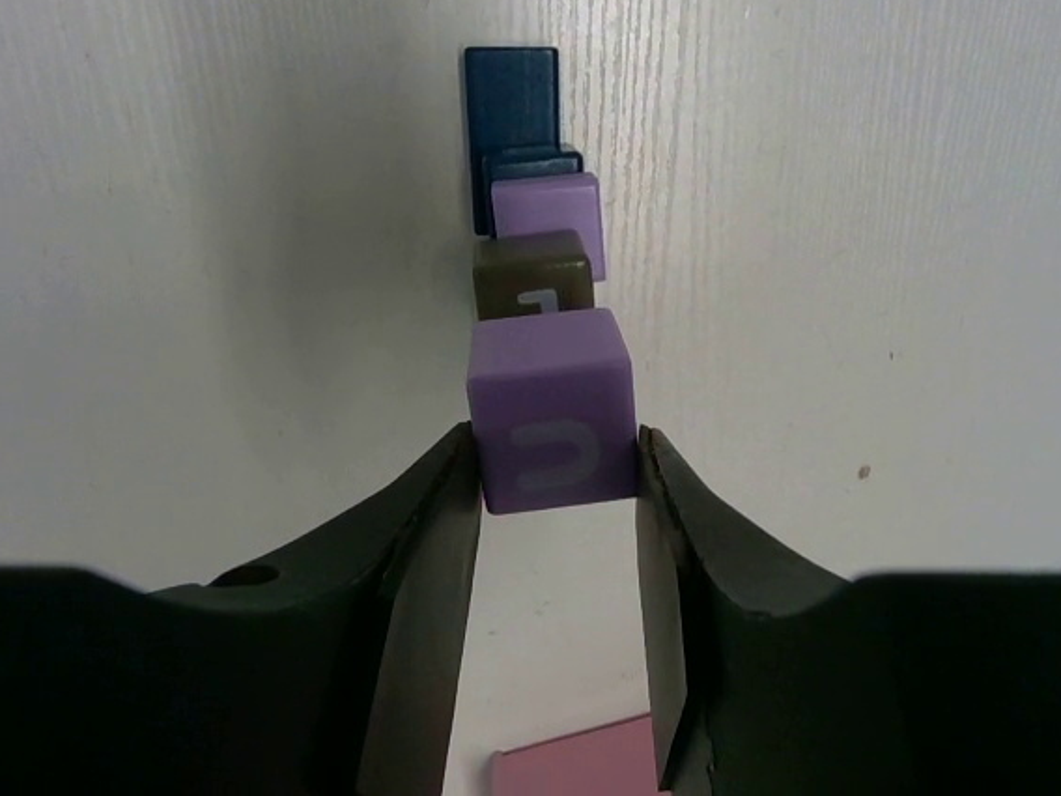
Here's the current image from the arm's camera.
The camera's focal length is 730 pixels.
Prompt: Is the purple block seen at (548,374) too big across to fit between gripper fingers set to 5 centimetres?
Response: no

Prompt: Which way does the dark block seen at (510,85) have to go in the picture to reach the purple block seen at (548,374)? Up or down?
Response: down

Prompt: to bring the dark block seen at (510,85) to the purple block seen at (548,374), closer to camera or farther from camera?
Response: closer

